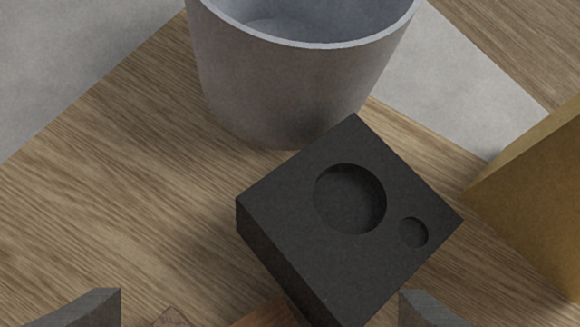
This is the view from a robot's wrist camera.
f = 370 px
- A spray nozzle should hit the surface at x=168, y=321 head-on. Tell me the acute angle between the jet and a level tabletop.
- 90 degrees
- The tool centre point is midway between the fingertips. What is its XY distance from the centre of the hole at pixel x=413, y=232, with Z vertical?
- 10.7 centimeters
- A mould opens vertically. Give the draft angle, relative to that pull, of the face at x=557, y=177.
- 0 degrees
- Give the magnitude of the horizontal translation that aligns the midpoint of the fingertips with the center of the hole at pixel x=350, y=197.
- 9.2 centimeters
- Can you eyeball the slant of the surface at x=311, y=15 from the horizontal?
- 87 degrees
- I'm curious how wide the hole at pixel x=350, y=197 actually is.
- 4.7 centimeters
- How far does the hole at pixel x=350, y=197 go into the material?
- 1.3 centimeters
